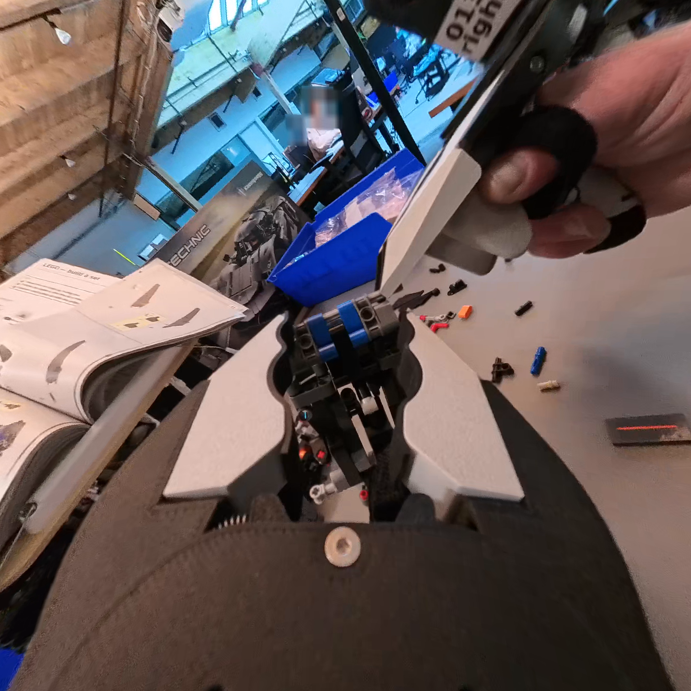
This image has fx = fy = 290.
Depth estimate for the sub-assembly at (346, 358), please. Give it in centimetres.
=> I'd estimate 13.8 centimetres.
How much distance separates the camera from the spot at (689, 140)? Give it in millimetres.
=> I'd estimate 121 millimetres.
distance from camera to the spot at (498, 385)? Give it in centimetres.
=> Maybe 23.7 centimetres.
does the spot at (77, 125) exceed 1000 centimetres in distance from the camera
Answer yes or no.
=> No.
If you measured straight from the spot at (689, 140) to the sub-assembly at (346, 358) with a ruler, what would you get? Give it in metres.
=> roughly 0.171 metres
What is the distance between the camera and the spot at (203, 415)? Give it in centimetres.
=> Approximately 7.9 centimetres.
